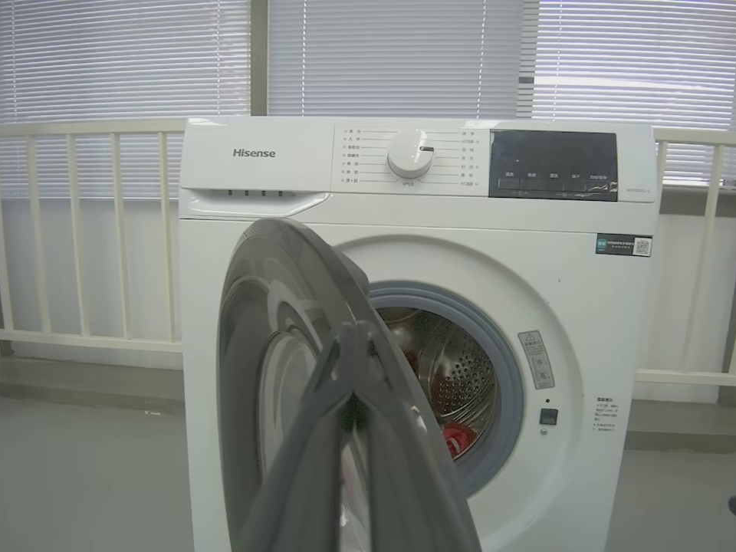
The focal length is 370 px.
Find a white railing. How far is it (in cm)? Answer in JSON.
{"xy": [125, 129], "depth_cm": 110.6}
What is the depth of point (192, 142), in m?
0.48
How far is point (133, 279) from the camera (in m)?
1.25
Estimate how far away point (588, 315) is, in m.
0.45
